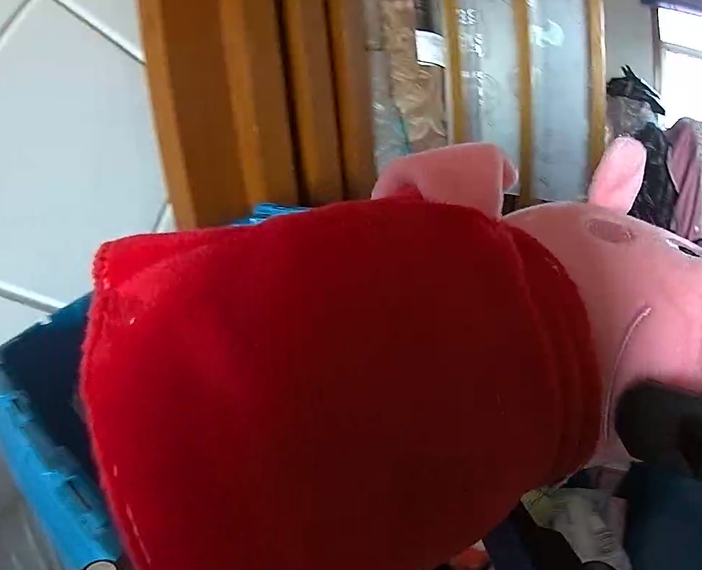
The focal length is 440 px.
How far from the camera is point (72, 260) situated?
0.56 meters

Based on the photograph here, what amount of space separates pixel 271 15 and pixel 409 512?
2.443 ft

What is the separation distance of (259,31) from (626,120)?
3233 millimetres

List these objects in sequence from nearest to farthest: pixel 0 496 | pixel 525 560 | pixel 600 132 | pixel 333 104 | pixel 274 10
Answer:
pixel 525 560 → pixel 0 496 → pixel 274 10 → pixel 333 104 → pixel 600 132

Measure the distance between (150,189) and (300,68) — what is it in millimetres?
329

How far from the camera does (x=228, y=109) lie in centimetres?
64.4

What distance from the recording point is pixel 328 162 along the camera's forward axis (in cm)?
83.1

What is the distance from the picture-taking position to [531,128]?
45.19 inches

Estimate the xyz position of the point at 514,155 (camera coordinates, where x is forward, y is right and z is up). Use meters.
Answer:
(1.241, 0.484, 0.407)

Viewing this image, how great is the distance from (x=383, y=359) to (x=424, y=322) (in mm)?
11

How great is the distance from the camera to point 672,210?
260.1 centimetres

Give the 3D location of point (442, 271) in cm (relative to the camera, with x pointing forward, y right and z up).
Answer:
(9.0, 1.9, 0.3)

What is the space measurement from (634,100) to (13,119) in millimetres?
3606

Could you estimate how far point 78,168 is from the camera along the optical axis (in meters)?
0.55

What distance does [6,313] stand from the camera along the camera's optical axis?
0.48 m

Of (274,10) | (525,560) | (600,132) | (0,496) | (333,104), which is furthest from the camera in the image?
(600,132)

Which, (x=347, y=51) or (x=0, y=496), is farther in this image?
(x=347, y=51)

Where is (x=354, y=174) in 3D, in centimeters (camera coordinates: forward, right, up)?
(92.1, 0.9, 23.5)

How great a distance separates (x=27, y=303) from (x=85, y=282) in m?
0.10

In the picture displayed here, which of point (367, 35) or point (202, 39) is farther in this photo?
point (367, 35)

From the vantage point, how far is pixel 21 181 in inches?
18.71

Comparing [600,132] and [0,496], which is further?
[600,132]

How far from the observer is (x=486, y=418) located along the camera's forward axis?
0.08 metres
